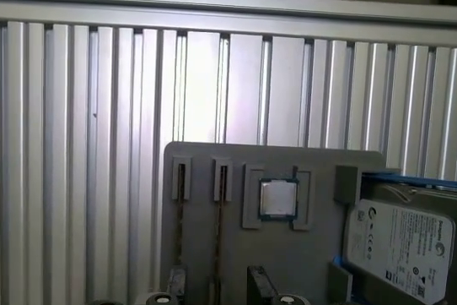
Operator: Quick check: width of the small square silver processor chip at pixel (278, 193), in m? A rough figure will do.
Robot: 0.03 m.
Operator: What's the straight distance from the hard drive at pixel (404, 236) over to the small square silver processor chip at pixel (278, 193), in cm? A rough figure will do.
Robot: 10 cm.
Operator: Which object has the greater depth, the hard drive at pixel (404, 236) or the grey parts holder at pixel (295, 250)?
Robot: The grey parts holder.
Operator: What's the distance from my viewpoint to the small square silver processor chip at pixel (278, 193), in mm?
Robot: 298 mm.
